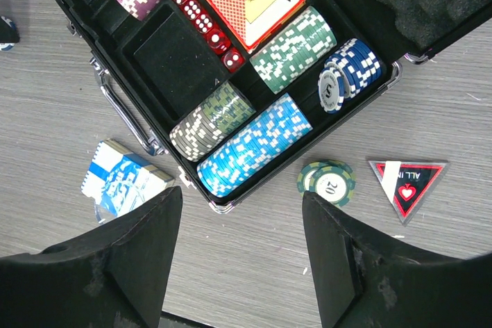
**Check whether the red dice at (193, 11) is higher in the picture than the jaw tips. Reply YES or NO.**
YES

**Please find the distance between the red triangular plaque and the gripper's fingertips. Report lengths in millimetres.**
198

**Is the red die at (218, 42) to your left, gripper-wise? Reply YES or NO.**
YES

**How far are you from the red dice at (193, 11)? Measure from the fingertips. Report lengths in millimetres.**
211

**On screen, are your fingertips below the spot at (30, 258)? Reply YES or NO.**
NO

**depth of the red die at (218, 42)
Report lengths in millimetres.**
279

